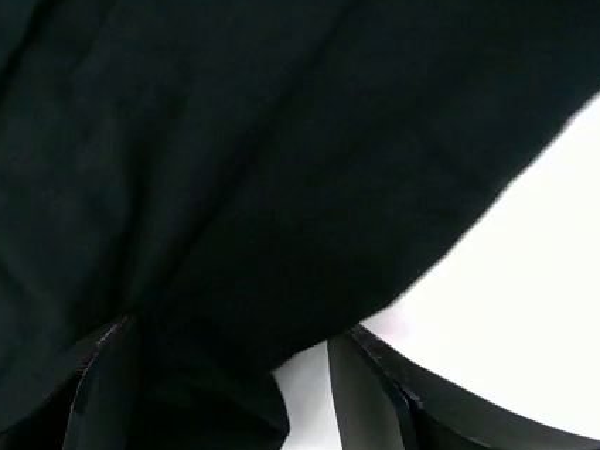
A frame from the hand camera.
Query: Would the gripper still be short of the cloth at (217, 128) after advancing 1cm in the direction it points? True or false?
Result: True.
